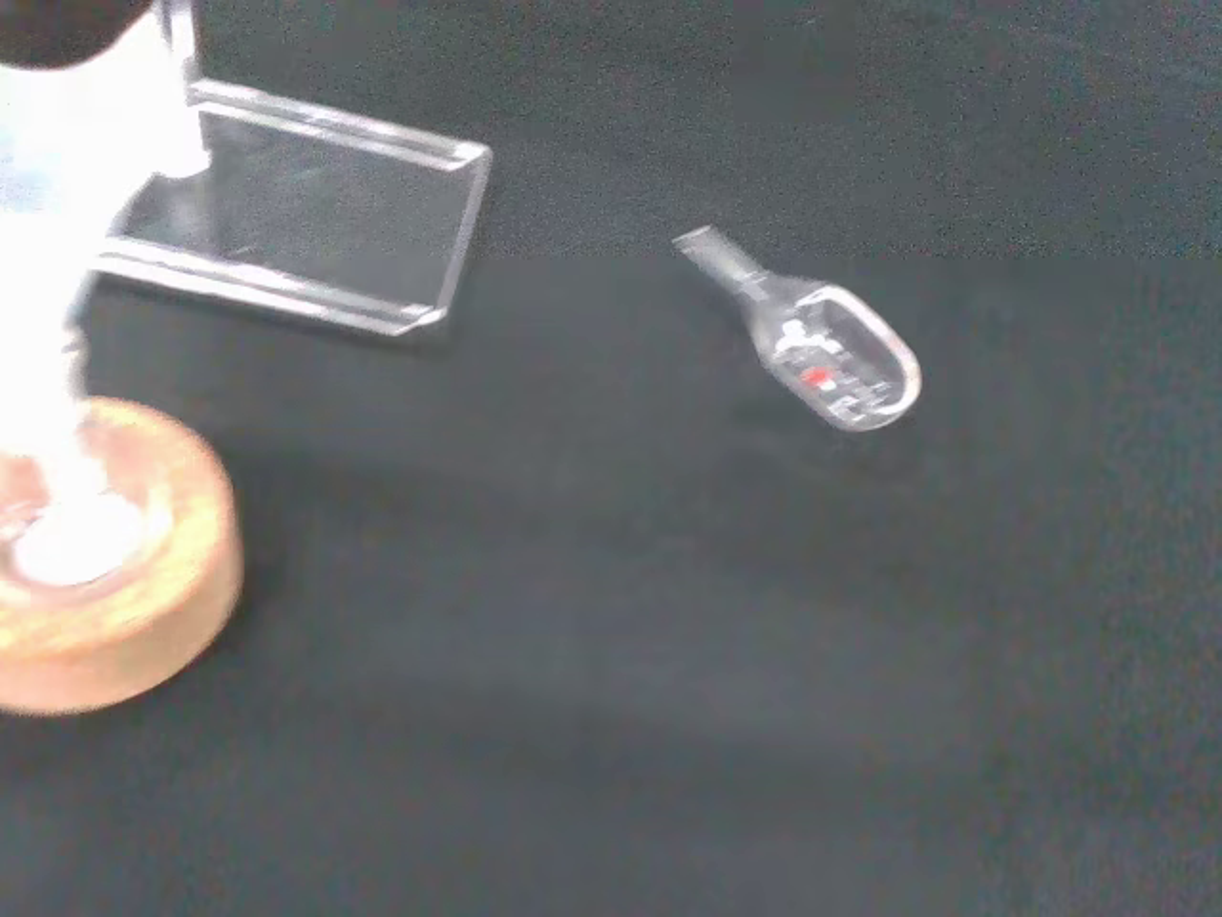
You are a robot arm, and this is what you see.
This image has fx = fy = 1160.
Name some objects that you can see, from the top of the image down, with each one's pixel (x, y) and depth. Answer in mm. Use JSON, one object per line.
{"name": "clear acrylic stand", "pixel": [256, 199], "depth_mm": 411}
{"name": "clear plastic scoop", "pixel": [823, 342], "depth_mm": 406}
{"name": "round wooden base", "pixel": [109, 640], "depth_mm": 273}

